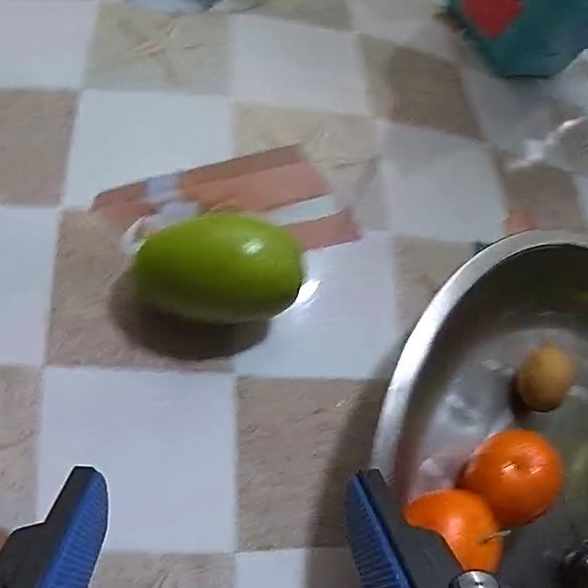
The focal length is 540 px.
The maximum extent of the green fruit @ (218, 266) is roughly 55 millimeters.
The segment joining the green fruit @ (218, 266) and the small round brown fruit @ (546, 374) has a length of 139 millimeters.
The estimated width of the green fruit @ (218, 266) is 35 millimeters.
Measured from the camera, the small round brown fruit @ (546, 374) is 190 millimeters away.
